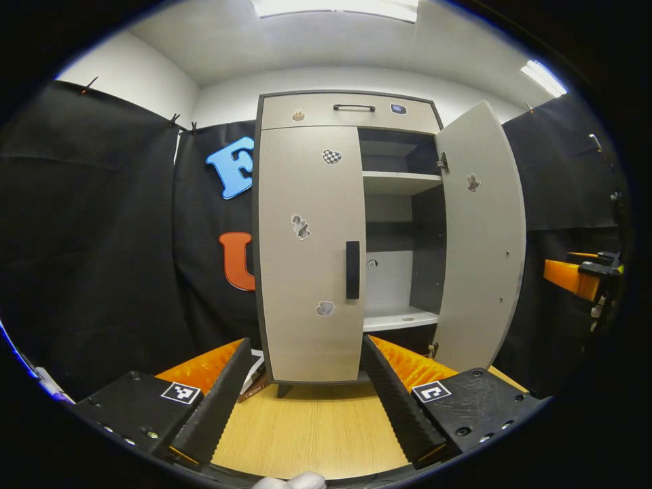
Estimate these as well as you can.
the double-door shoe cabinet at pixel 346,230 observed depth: 49.2 centimeters
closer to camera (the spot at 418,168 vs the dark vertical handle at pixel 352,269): the dark vertical handle at pixel 352,269
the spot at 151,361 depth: 58.2 centimeters
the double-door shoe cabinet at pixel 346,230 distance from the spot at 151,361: 102.3 centimeters
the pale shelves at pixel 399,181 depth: 54.7 centimeters
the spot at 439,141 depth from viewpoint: 47.6 centimeters
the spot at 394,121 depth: 48.6 centimeters
